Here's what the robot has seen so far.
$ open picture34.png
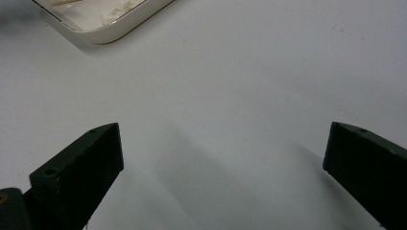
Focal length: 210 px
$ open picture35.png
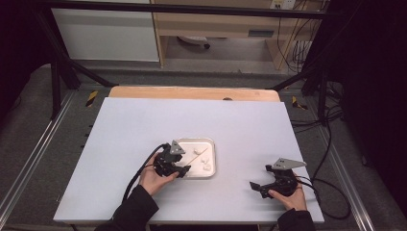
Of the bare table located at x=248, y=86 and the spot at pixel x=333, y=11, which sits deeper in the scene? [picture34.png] the spot at pixel x=333, y=11
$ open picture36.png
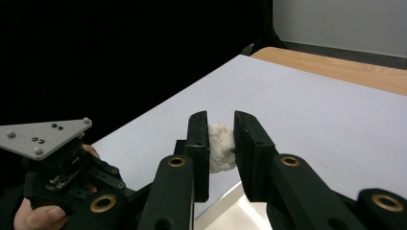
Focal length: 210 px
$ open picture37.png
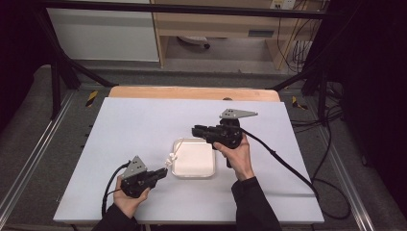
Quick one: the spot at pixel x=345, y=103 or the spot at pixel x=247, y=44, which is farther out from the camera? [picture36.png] the spot at pixel x=247, y=44
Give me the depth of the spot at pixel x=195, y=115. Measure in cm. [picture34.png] approximately 12.9 centimeters
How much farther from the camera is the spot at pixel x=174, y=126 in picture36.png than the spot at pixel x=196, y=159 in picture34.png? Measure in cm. 32.6 centimeters
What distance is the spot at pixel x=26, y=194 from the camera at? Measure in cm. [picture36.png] approximately 19.7 centimeters
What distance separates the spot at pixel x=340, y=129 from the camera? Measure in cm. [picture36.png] approximately 29.6 centimeters
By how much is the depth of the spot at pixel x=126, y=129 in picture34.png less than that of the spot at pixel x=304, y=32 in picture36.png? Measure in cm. 124.6 centimeters
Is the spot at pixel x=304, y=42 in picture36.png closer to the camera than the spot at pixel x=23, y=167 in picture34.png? nope
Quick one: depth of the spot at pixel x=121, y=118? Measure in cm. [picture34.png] approximately 13.6 centimeters
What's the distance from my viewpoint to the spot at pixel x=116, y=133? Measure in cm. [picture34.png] approximately 8.6 centimeters
